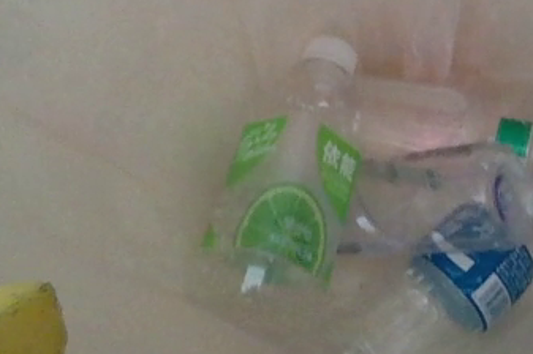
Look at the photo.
Would the blue-label bottle at pixel <473, 285> be cut away before the middle if you cropped the photo bit by bit from its right side? Answer in JSON.
Answer: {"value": "yes"}
To crop this photo so the green-label bottle at pixel <285, 204> stays in but the blue-label bottle at pixel <473, 285> is cut off, which side should I trim from, left or right? Answer in JSON.
Answer: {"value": "right"}
